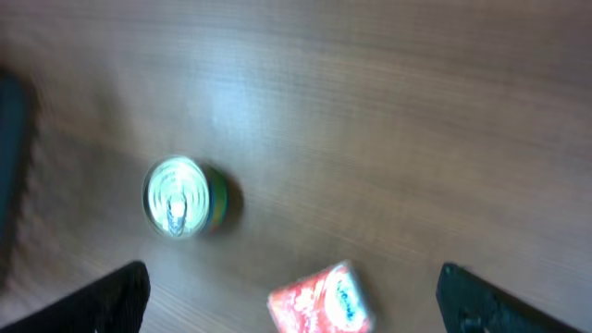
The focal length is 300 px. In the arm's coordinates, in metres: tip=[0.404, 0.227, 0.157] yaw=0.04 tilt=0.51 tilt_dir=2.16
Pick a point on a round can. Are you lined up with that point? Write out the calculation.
Round can: at (183, 189)
Where the gripper would land: (350, 207)
Offset right in the image: about -0.148 m
Offset up in the image: about 0.014 m
Image right, in the arm's axes = (cos(yaw), sin(yaw)) = (cos(0.04), sin(0.04)) = (0.999, 0.040)
Image up, in the arm's axes = (-sin(yaw), cos(yaw)) = (-0.040, 0.999)
Move = offset right * image right + offset up * image up = -0.148 * (0.999, 0.040) + 0.014 * (-0.040, 0.999) = (-0.148, 0.008) m
Goal = tip + move = (0.404, 0.227) + (-0.148, 0.008) = (0.256, 0.235) m
Length of the move = sqrt((-0.148)^2 + 0.008^2) = 0.148 m
Lined up (within 0.02 m)? 0.148 >= 0.02, so no
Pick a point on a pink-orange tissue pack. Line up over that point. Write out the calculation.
Pink-orange tissue pack: at (317, 305)
Where the gripper would land: (350, 207)
Offset right in the image: about -0.020 m
Offset up in the image: about -0.073 m
Image right, in the arm's axes = (cos(yaw), sin(yaw)) = (cos(0.04), sin(0.04)) = (0.999, 0.040)
Image up, in the arm's axes = (-sin(yaw), cos(yaw)) = (-0.040, 0.999)
Move = offset right * image right + offset up * image up = -0.020 * (0.999, 0.040) + (-0.073) * (-0.040, 0.999) = (-0.017, -0.074) m
Goal = tip + move = (0.404, 0.227) + (-0.017, -0.074) = (0.387, 0.153) m
Length of the move = sqrt((-0.017)^2 + (-0.074)^2) = 0.076 m
Lined up before the move (within 0.02 m)? 0.076 >= 0.02, so no
